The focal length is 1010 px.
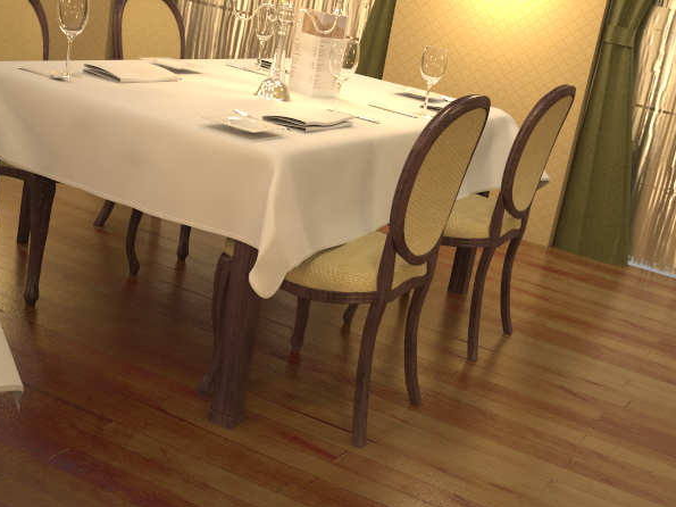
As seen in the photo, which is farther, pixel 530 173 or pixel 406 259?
pixel 530 173

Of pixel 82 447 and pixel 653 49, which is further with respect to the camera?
pixel 653 49

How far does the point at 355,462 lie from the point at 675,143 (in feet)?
9.75

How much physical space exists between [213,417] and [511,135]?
174 centimetres

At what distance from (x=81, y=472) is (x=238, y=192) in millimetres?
749

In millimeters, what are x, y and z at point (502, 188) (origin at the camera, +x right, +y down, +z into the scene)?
(536, -212, 3250)

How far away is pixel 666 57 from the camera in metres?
4.80

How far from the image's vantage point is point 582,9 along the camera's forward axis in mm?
4773

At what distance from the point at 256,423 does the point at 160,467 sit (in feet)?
1.18

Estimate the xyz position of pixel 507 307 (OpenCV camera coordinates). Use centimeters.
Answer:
(62, 20, 367)

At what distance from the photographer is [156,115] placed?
8.48 feet

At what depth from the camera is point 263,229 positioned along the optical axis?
2.36m

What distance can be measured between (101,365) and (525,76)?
287 cm

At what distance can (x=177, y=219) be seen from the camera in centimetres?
257

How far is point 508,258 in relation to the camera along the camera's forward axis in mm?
3614

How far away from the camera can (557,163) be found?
496cm

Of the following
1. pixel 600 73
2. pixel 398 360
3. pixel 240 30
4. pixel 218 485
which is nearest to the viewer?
pixel 218 485

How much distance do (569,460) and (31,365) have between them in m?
1.52

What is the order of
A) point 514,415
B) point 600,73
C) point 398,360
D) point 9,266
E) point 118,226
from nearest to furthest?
point 514,415, point 398,360, point 9,266, point 118,226, point 600,73

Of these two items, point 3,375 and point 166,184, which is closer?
point 3,375

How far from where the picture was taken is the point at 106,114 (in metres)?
2.62

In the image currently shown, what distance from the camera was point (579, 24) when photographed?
4790 mm

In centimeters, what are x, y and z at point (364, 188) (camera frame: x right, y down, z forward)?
(8, -19, 286)
